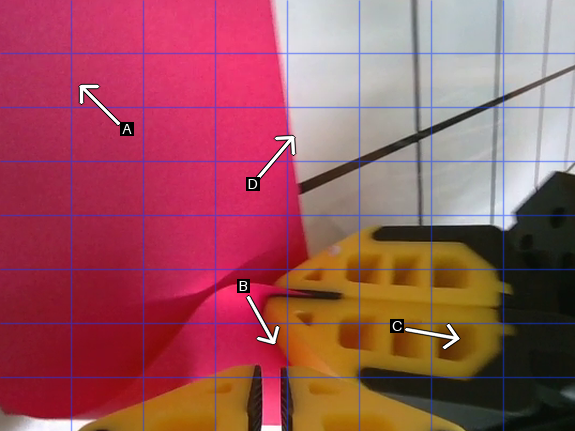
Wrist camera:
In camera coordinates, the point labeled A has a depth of 3.4 inches.
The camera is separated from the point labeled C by 4.5 inches.
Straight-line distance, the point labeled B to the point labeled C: 2.2 inches.
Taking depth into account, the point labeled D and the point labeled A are 2.6 inches apart.
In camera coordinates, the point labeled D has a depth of 5.4 inches.
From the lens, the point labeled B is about 5.3 inches away.
